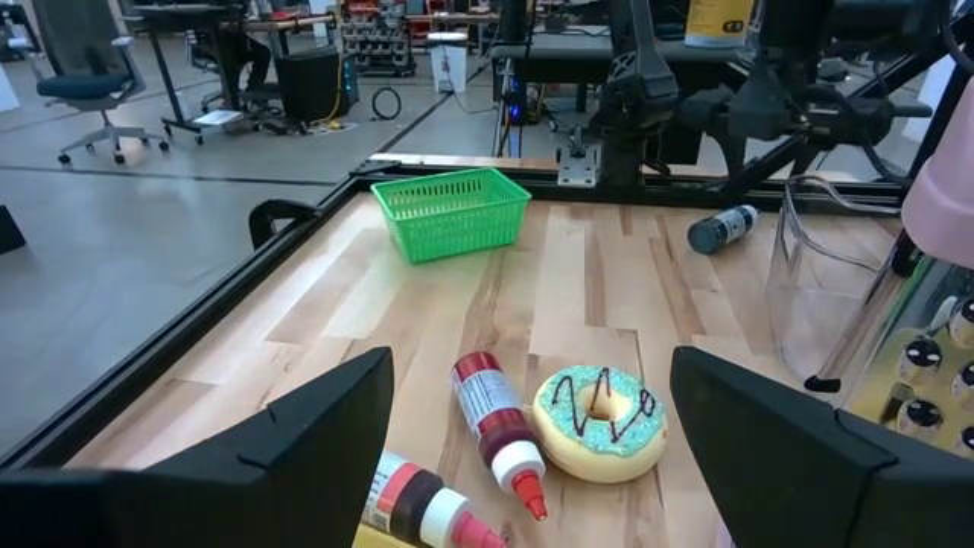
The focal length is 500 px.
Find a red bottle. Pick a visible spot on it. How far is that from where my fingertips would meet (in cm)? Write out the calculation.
Where the fingertips would meet: at (537, 364), depth ≈ 11.0 cm
Red bottle: at (489, 398), depth ≈ 30.3 cm
Ahead = object depth - fingertip depth = 30.3 - 11.0 = 19.3 cm
Right of the fingertips ≈ -1.2 cm
Down from the fingertips ≈ 5.4 cm
Distance = √(ahead² + right² + down²) = √(19.3² + (-1.2)² + 5.4²) = 20.1 cm
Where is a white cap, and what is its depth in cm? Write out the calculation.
Position in the image: (519, 458)
Edge pixels: (495, 475), (539, 454)
Size in the image = √((539 - 495)² + (475 - 454)²) = 49 px
Real size ≈ 2.7 cm
Depth = focal length · real size / size in the image = 500 · 2.7 / 49 = 27.6 cm
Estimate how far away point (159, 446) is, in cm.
31.3
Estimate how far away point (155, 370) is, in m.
0.368
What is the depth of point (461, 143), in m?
3.758
